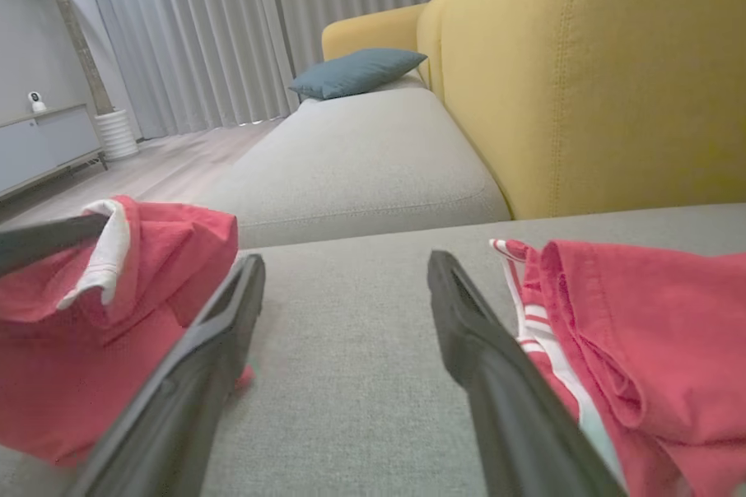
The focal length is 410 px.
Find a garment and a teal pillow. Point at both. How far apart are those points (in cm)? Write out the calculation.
Garment: pixel (63, 335), depth ≈ 21.5 cm
Teal pillow: pixel (352, 74), depth ≈ 160.8 cm
Offset across the image ≈ 71.7 cm
Depth offset = 160.8 - 21.5 = 139.3 cm
Distance = √(offset across the image² + depth offset²) = √(71.7² + 139.3²) = 156.7 cm
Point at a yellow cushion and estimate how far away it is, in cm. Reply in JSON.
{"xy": [638, 29], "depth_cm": 40.3}
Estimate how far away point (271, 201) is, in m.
0.65
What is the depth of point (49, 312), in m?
0.21
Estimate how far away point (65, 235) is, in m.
0.23
